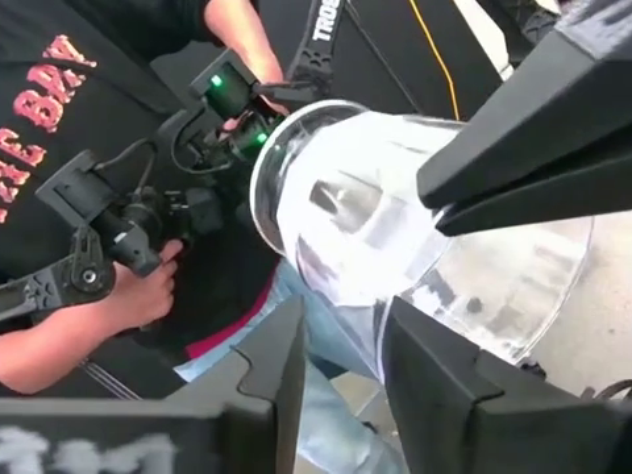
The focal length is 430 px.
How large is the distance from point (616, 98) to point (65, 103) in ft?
1.865

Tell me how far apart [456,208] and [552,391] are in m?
0.043

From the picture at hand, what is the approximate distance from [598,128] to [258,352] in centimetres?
6.3

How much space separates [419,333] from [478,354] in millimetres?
12

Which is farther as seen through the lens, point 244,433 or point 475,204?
point 475,204

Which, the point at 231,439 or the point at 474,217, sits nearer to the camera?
the point at 231,439

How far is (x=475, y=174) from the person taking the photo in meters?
0.082

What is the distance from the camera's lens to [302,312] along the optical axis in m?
0.093

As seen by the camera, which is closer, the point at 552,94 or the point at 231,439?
the point at 231,439

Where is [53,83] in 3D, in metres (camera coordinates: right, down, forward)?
(-0.314, -0.183, 0.491)

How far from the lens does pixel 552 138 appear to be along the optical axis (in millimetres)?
70

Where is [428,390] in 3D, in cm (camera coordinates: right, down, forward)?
(1.9, 2.6, 7.3)

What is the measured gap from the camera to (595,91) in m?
0.063

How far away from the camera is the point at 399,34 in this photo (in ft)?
4.871

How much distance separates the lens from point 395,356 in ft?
0.290

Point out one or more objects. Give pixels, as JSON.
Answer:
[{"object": "black shirt", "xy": [21, 120]}]

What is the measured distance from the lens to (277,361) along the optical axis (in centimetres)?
6.8

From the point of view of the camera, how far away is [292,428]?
0.080m
